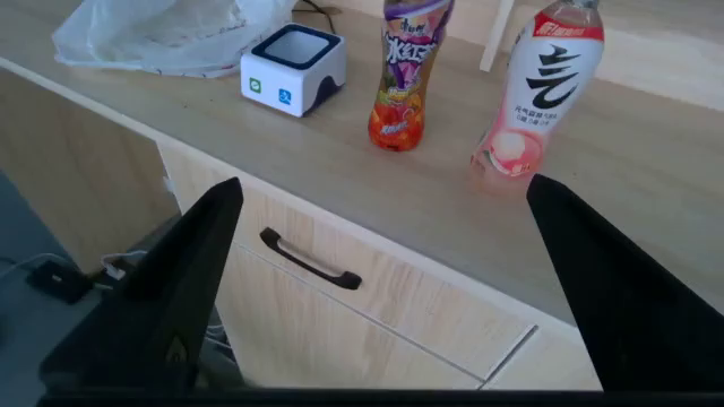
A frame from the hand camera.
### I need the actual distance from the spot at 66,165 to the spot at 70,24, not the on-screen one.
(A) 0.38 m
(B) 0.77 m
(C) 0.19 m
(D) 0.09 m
(B)

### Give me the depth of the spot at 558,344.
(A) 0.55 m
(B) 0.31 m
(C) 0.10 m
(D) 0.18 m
(B)

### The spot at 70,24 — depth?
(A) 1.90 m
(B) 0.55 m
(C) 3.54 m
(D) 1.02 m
(B)

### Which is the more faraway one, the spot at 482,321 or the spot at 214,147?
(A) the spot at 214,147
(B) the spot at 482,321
(A)

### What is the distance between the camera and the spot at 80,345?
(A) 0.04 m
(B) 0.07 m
(B)

